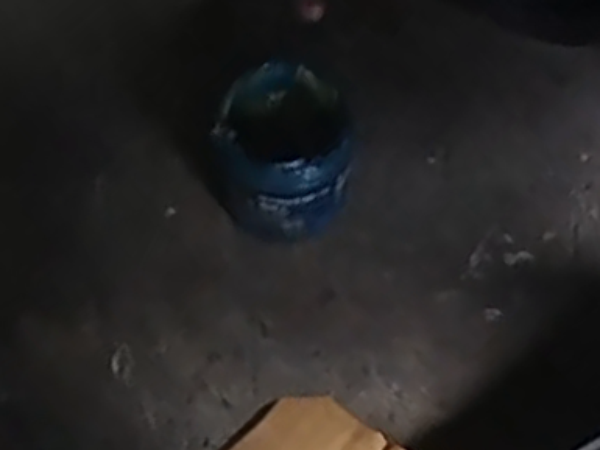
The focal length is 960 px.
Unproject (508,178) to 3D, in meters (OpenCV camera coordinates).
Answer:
(0.157, -0.035, 0.713)

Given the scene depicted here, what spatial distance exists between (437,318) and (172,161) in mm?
222

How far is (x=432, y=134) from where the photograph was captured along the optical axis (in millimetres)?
727

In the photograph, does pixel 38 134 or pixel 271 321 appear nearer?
pixel 271 321

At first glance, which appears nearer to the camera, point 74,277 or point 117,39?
point 74,277

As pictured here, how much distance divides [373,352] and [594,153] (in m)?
0.238

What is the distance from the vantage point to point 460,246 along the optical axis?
69.0 cm

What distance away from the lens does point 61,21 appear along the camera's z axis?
0.794m

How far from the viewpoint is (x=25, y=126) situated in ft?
2.492

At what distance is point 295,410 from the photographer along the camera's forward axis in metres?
0.422

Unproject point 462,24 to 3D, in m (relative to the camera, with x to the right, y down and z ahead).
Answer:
(0.129, -0.160, 0.750)

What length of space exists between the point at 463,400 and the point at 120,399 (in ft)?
0.742

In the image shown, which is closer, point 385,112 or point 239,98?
point 239,98

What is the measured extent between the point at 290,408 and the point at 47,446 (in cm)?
25.2

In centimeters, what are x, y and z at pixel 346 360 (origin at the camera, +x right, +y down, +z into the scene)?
(3.2, 9.1, 65.0)

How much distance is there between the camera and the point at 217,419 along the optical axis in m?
0.626

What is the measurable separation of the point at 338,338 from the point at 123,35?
1.061 ft

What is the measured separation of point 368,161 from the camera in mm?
719

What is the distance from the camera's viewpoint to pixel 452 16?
0.750 metres

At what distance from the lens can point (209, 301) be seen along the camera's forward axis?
26.39 inches

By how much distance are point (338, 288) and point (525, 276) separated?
0.445ft
